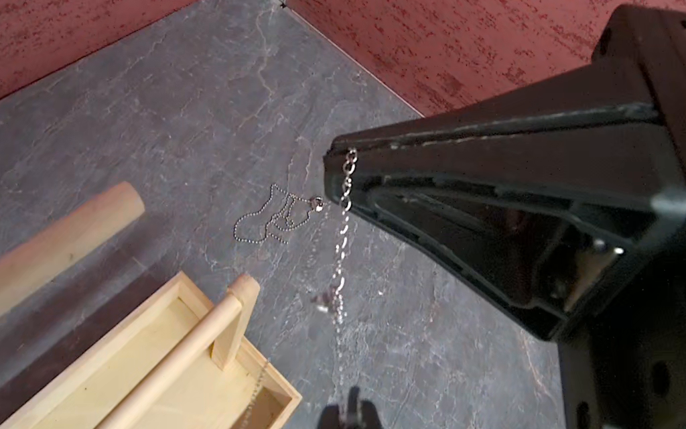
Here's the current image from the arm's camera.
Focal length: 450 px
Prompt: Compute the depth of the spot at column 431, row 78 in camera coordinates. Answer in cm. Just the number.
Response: 70.4

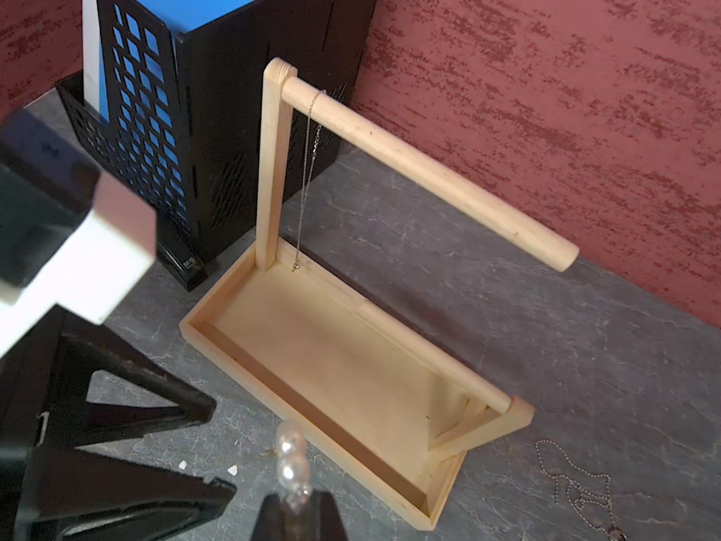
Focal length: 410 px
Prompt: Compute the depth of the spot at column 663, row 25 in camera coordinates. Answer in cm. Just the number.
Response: 43.6

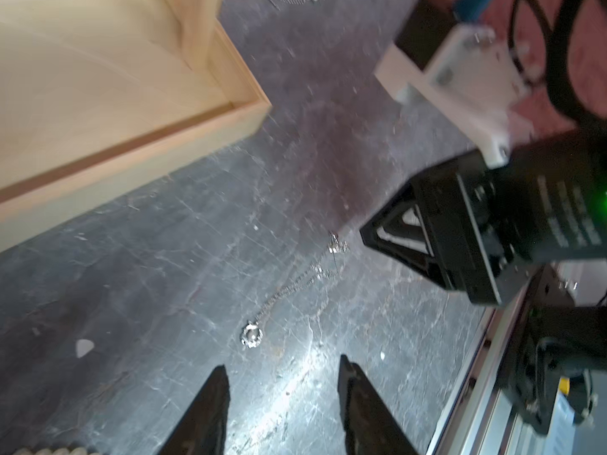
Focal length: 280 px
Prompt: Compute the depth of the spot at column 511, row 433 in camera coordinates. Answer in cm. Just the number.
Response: 30.0

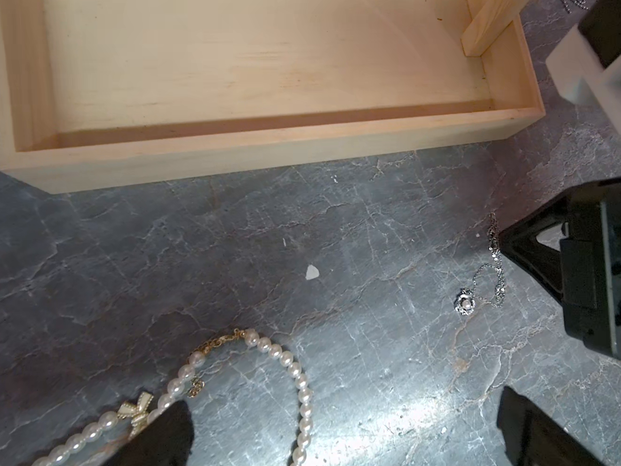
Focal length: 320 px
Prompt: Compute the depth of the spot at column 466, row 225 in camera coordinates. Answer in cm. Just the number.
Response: 22.1

